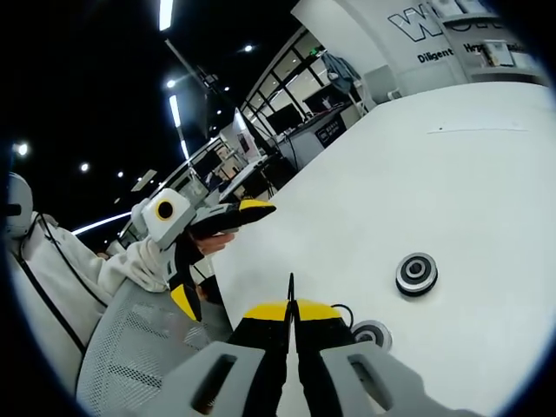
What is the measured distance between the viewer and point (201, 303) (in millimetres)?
290

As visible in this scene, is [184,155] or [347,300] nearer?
[347,300]

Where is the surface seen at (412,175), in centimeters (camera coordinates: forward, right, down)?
(25.8, 21.4, -6.5)

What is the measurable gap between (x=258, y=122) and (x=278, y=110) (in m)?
2.77

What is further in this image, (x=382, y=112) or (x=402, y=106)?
(x=382, y=112)

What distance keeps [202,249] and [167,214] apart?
9.1 cm

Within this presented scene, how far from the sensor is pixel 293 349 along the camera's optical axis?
163 mm

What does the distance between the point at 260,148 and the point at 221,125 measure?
520.6 centimetres

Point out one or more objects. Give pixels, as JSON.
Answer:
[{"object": "black rubber ring", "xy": [291, 287]}]

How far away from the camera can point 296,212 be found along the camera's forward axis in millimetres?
430

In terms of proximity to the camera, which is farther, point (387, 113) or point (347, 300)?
point (387, 113)

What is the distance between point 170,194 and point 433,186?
14.90 inches

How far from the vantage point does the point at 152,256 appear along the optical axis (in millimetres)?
247

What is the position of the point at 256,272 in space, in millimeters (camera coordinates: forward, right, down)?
(336, -59, 112)

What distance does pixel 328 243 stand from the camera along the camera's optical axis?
27.5 cm

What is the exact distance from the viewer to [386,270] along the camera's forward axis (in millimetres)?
175

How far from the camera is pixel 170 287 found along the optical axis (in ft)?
0.53

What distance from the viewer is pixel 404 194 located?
9.56 inches
